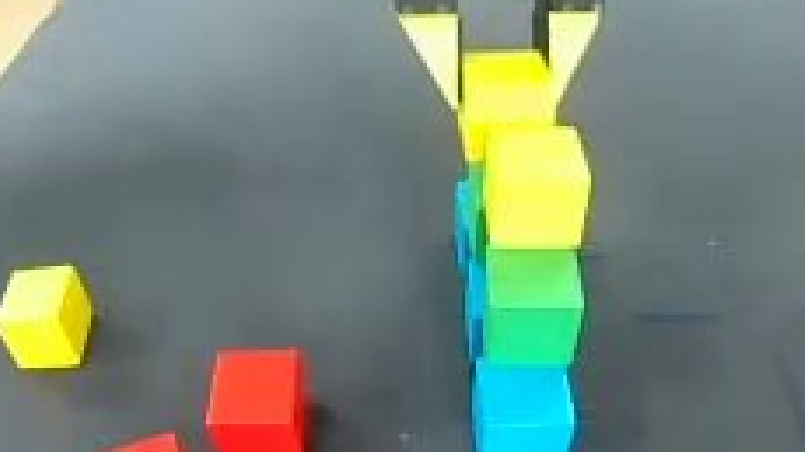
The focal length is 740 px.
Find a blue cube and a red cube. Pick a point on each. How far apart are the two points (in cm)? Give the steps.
Blue cube: pixel (519, 401), depth ≈ 23.8 cm
Red cube: pixel (257, 408), depth ≈ 24.0 cm
Offset in the image plane ≈ 8.6 cm
Depth offset = 24.0 - 23.8 = 0.2 cm
Total distance = √(offset in the image plane² + depth offset²) = √(8.6² + 0.2²) = 8.6 cm
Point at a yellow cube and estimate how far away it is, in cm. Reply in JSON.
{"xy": [47, 310], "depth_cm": 27.2}
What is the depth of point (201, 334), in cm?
30.3
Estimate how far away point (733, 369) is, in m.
0.281
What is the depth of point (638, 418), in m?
0.268
